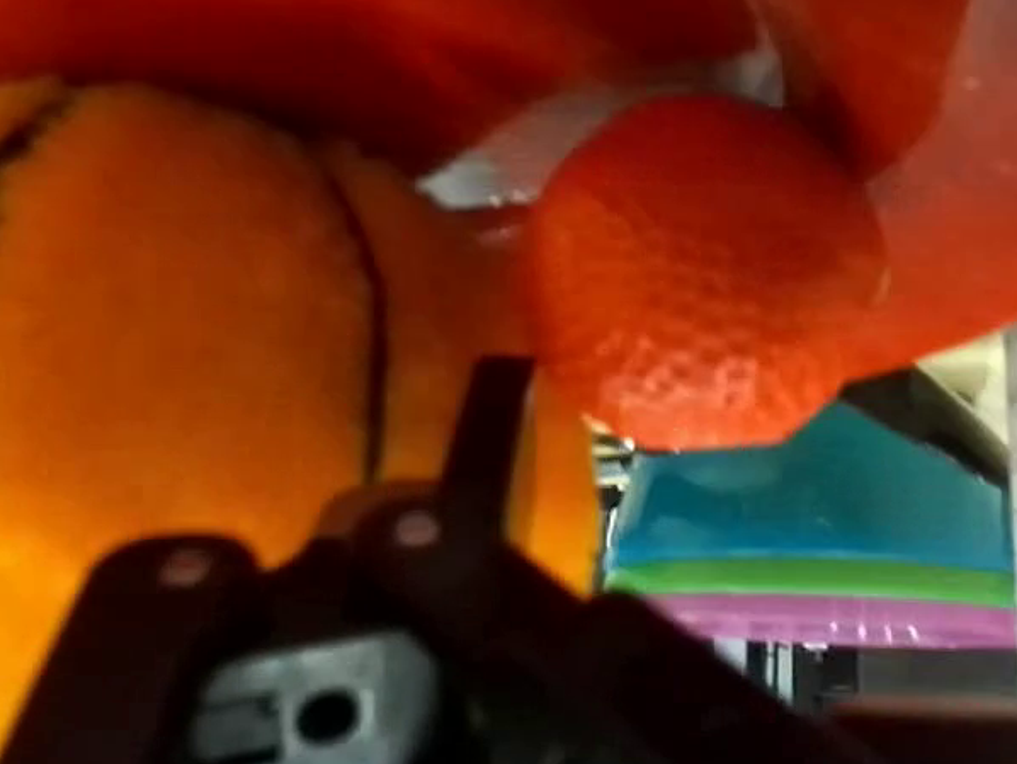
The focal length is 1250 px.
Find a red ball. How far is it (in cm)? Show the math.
Position in the image: (706, 274)
Endpoints: (528, 287), (884, 257)
Size in the image = √((884 - 528)² + (287 - 257)²) = 357 px
True size ≈ 4.1 cm
Distance from the camera = focal length · true size / size in the image = 1250 · 4.1 / 357 = 14.4 cm
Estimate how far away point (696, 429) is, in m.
0.140
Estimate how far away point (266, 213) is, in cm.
15.3
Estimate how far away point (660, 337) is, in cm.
13.4
